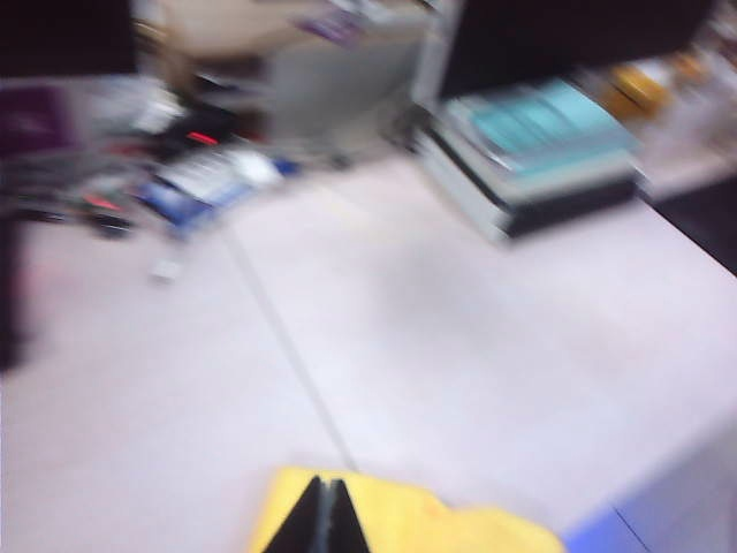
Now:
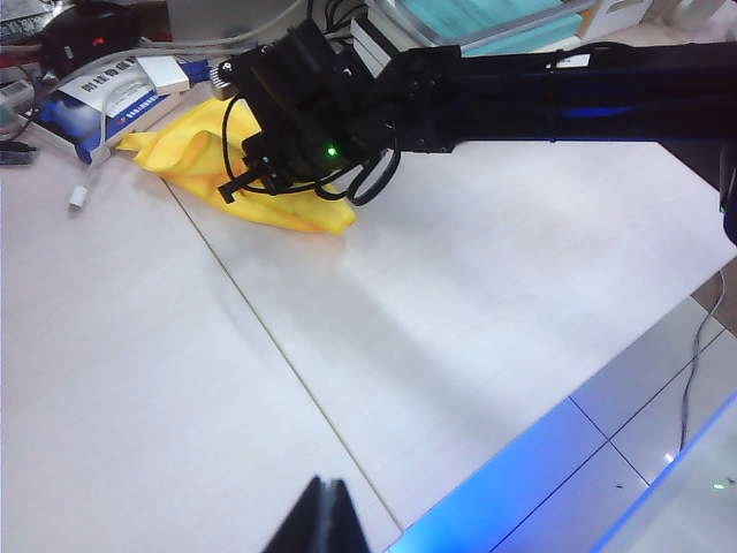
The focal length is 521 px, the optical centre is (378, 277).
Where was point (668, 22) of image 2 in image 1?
[718, 143]
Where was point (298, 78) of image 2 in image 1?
moved
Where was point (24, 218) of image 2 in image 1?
[119, 286]
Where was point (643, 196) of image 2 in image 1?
[698, 307]
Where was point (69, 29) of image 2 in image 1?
[179, 126]
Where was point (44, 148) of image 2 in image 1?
[142, 224]
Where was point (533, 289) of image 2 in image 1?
[587, 392]
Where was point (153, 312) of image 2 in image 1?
[223, 382]
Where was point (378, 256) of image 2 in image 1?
[434, 345]
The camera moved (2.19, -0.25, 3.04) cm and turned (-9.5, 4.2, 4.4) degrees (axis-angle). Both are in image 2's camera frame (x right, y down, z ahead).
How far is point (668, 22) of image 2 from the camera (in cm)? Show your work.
In image 1: (718, 143)
Lens distortion: small
With the camera's turn undone = (718, 143) rotated by (9.5, -4.2, -4.4) degrees = (670, 29)
Shift in y = 29 - 22 = 7 px, too small to triangulate
Estimated depth ≈ 97.1 cm
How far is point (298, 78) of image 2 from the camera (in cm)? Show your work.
In image 1: it moved, so can't triangulate
Estimated depth ≈ 39.0 cm
